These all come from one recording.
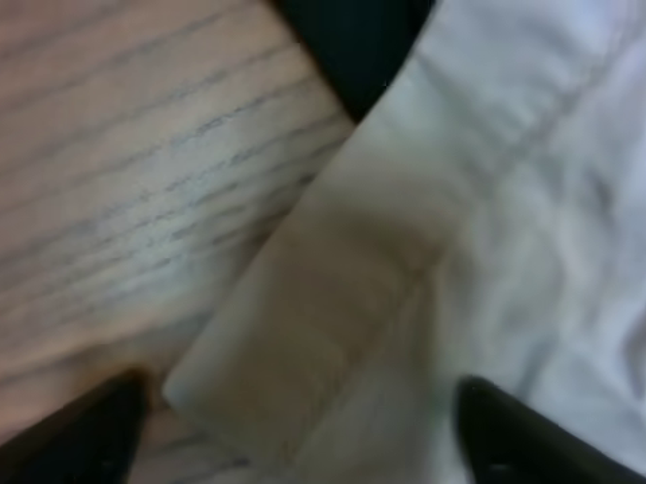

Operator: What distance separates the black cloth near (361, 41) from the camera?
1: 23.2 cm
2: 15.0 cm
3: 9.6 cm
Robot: 3
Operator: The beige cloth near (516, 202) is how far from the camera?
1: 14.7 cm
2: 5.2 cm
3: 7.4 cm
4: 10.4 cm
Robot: 4
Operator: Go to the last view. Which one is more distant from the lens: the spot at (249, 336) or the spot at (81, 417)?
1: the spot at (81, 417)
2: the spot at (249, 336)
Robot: 2
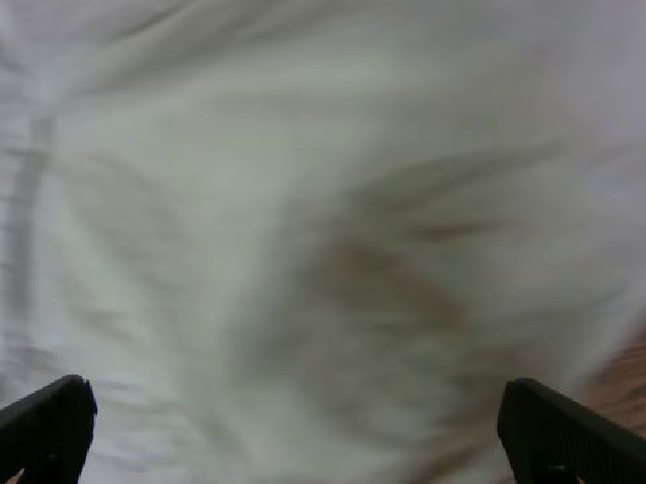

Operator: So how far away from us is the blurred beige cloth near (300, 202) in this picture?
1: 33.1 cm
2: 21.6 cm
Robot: 2
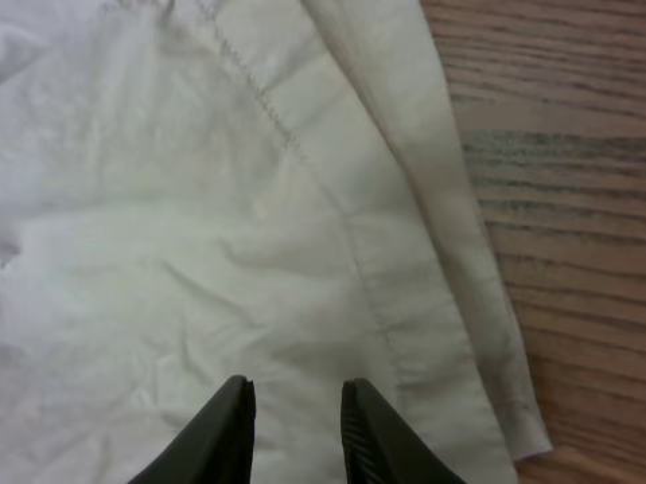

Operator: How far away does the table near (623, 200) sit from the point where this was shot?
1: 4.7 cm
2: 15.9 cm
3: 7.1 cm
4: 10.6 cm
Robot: 2
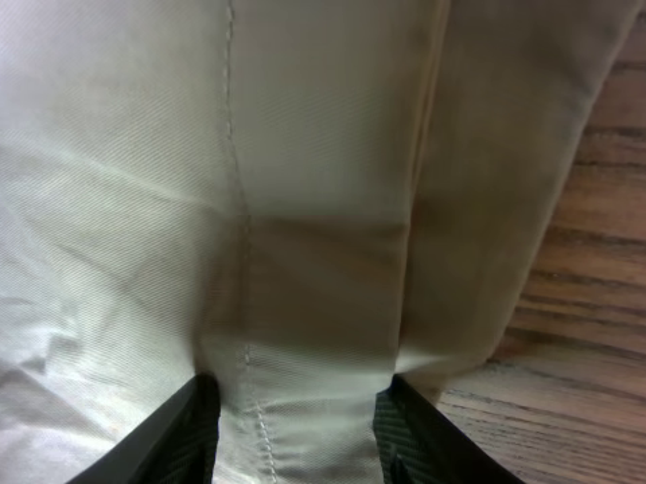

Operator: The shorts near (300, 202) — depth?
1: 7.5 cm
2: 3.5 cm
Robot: 1
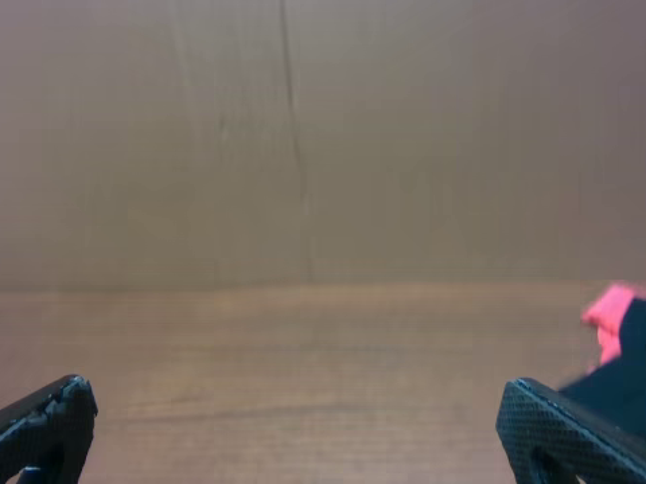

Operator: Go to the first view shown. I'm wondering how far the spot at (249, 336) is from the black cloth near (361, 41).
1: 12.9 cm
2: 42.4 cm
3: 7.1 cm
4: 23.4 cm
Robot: 3
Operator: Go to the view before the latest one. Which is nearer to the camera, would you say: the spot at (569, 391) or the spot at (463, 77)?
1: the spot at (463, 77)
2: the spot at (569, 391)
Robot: 1
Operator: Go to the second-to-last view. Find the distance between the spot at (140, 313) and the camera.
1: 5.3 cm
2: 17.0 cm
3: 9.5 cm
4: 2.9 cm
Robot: 3
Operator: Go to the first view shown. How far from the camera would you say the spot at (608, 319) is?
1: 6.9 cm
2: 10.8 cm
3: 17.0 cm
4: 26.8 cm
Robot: 2
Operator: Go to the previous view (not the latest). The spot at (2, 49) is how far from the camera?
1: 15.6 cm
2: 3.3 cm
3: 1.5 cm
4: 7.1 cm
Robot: 4
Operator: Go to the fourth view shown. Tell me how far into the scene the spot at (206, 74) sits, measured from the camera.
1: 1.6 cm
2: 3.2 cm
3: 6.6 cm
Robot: 3
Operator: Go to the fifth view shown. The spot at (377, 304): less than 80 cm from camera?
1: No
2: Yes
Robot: 2
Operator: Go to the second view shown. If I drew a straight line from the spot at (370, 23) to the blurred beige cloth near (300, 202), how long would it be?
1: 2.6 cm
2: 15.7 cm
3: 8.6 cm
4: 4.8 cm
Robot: 3
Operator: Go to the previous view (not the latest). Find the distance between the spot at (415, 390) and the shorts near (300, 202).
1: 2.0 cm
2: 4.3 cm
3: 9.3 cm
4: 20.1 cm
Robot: 2
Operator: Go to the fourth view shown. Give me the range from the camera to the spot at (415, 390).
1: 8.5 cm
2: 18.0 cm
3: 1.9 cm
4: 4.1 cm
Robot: 1
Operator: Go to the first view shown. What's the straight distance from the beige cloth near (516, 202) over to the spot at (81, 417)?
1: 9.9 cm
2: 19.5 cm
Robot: 1
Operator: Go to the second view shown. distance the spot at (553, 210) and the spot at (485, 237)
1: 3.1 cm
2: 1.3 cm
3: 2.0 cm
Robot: 1
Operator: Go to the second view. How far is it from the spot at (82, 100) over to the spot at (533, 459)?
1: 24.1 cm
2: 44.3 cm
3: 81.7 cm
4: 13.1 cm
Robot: 1
